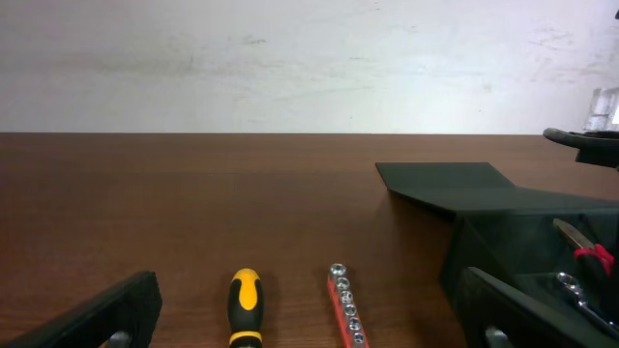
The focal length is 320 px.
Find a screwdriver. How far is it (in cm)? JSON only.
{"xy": [246, 303], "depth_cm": 25.0}
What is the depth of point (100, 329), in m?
0.069
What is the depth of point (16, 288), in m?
0.286
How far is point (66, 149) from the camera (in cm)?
52.3
